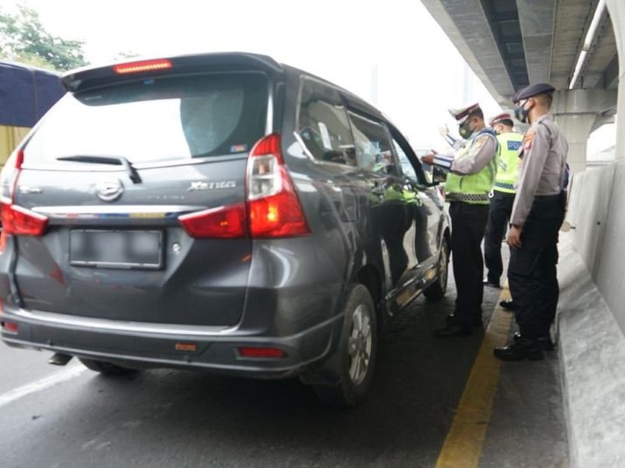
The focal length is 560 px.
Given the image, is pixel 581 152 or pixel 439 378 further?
pixel 581 152

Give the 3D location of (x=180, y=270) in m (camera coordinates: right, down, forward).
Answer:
(-0.56, 0.16, 2.40)

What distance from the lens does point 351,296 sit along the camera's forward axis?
276 cm

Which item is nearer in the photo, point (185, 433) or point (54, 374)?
point (185, 433)

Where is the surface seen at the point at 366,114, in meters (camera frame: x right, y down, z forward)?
(0.36, -0.80, 3.79)

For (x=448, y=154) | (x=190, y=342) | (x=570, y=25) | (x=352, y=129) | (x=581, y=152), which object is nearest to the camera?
(x=190, y=342)

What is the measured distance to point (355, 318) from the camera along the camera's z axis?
9.50ft

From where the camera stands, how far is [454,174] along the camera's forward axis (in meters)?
4.41

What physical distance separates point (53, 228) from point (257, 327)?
1.11 m

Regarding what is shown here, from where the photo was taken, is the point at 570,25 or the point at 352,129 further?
the point at 570,25

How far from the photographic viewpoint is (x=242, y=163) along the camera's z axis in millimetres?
2365

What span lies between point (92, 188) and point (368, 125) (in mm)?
1940

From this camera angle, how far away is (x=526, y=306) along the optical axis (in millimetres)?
3882

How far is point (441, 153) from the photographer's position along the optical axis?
468 cm

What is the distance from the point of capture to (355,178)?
3078 mm

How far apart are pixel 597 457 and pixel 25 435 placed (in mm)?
2639

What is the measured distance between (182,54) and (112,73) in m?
0.43

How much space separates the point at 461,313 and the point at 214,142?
2774 mm

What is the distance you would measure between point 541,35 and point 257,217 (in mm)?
16462

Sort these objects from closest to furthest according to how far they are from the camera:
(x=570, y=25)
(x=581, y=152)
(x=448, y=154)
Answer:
1. (x=448, y=154)
2. (x=570, y=25)
3. (x=581, y=152)

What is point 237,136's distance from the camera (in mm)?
2462

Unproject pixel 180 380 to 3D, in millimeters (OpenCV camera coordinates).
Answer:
(-825, 918, 3522)

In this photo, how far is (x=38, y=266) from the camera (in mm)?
2674
